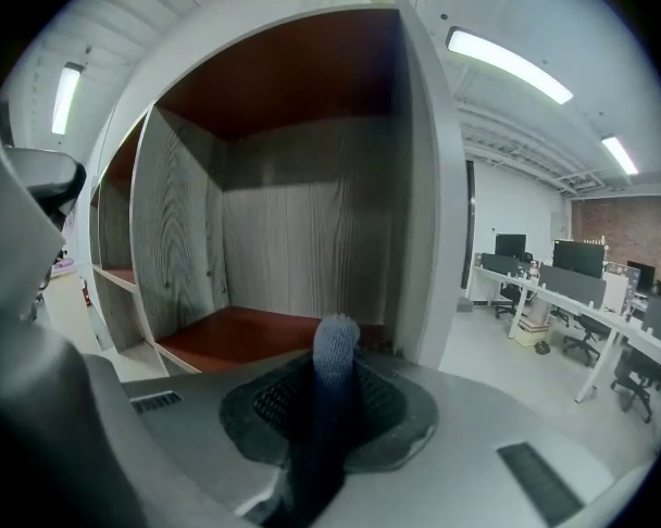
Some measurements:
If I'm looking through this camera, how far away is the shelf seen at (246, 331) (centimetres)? About 17.4 cm.
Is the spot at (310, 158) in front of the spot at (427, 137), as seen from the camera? No.
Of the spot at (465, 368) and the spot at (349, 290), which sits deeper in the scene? The spot at (465, 368).
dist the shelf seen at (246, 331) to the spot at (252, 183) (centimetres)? About 19.8 cm.
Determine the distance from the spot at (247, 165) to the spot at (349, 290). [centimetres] About 22.8 cm.
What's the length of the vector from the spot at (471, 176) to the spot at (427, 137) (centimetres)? About 349.7 cm.
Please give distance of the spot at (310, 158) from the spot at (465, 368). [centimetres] About 204.9 cm.
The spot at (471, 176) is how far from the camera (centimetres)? About 213.6 cm.
